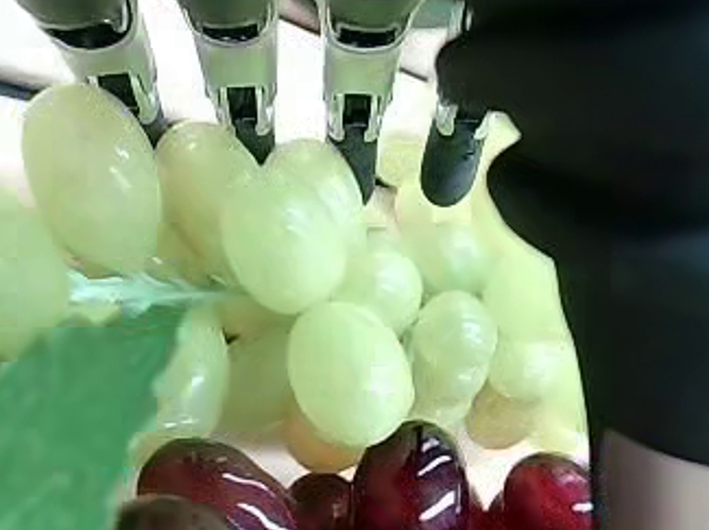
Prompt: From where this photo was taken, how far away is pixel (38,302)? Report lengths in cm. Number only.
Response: 10

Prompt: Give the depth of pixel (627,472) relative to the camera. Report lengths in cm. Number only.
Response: 7

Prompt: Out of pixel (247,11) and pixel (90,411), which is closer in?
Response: pixel (90,411)

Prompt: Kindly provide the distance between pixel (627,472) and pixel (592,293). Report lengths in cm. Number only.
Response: 2

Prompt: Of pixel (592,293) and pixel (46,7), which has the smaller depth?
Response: pixel (592,293)

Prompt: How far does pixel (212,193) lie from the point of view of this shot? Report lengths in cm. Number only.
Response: 12

